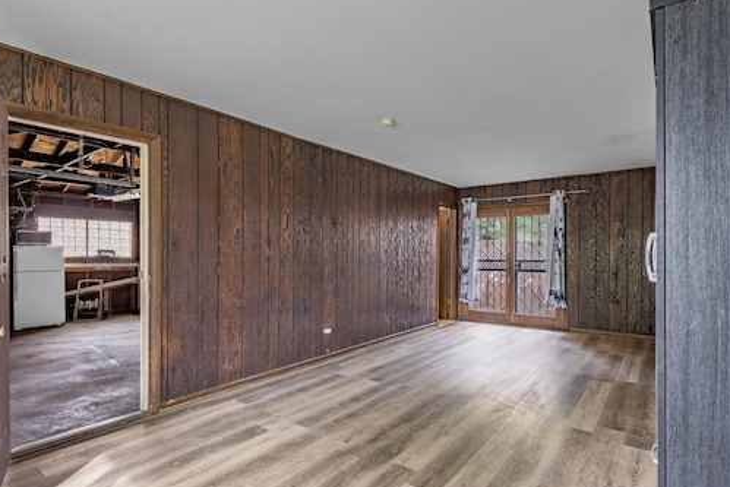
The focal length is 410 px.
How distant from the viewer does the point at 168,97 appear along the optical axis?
125 inches

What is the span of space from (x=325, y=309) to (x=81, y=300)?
573cm

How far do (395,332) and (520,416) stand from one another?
286 centimetres

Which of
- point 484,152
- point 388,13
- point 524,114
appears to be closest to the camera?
point 388,13

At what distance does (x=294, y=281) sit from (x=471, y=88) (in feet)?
7.97

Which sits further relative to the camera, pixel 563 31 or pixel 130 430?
pixel 130 430

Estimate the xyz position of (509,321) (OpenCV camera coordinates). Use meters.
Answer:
(2.37, 1.27, 6.38)

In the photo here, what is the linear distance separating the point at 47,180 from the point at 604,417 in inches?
299

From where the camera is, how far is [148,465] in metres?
2.28

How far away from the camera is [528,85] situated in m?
2.74

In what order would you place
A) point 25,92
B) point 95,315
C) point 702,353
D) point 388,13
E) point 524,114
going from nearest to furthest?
point 702,353
point 388,13
point 25,92
point 524,114
point 95,315

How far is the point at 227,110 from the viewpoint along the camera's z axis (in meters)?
3.46

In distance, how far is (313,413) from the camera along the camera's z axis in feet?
9.64

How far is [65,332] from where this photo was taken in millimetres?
6229

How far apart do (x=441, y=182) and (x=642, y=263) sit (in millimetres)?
3114

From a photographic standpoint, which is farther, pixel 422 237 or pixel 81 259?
pixel 81 259

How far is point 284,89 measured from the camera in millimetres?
2996

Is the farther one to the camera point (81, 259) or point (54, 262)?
point (81, 259)

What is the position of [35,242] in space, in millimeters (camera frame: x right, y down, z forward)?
(-5234, -2, 6994)

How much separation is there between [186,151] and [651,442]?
12.5ft

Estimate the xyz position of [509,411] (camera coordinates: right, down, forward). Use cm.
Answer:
(107, 124, 286)

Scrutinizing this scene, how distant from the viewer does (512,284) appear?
641cm

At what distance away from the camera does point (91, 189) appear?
24.9 ft
